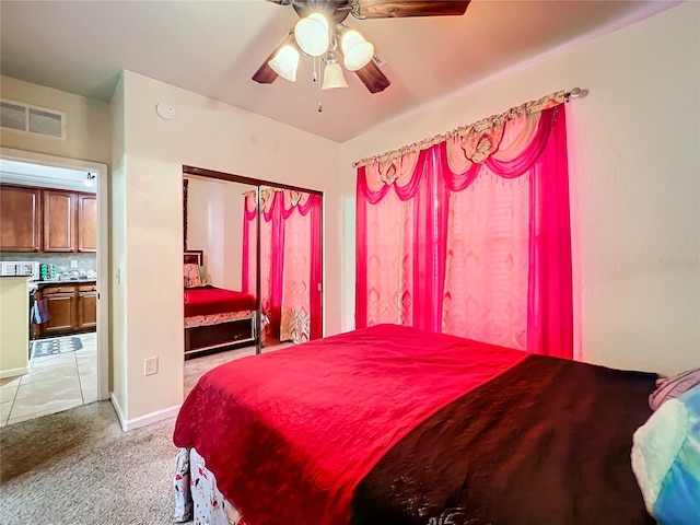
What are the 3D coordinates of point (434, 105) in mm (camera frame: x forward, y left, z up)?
(2584, -756, 1399)

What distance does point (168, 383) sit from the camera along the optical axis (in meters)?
2.29

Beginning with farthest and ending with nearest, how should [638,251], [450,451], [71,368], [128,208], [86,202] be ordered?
1. [86,202]
2. [71,368]
3. [128,208]
4. [638,251]
5. [450,451]

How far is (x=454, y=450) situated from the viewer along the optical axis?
0.80 m

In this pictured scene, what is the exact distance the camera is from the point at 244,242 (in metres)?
2.95

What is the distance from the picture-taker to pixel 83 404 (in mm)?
2494

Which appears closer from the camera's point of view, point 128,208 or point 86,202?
point 128,208

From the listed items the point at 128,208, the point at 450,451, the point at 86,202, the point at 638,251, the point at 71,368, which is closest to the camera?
the point at 450,451

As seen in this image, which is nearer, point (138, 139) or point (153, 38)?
point (153, 38)

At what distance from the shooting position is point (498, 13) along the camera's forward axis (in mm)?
1620

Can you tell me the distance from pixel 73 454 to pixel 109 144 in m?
2.40

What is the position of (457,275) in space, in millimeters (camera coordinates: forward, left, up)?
(2352, -874, -102)

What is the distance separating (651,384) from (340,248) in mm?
2808

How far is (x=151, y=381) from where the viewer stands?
2.20 m

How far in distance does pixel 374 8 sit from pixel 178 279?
221cm

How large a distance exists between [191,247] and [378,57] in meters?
2.08

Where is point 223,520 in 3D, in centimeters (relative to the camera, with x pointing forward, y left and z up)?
(112, 49, -100)

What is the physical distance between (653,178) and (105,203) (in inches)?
155

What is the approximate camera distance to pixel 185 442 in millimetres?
1332

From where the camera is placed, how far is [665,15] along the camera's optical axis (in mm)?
1567

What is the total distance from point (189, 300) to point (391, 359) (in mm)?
1883

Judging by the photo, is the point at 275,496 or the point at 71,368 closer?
the point at 275,496

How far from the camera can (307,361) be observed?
1.42 meters
